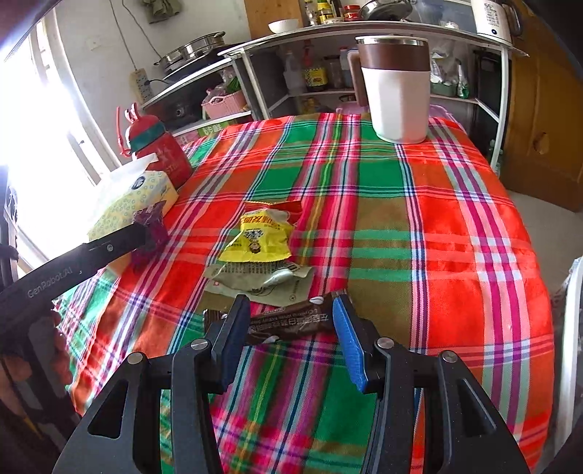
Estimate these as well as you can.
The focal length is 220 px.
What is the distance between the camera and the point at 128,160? About 94.5 cm from the camera.
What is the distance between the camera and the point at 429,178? About 17.7 cm from the camera.
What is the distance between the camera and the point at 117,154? About 86.9 cm from the camera.
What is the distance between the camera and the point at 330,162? About 23.1 cm from the camera.
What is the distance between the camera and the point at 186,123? About 103.1 cm from the camera.
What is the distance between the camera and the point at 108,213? About 20.6 cm from the camera.
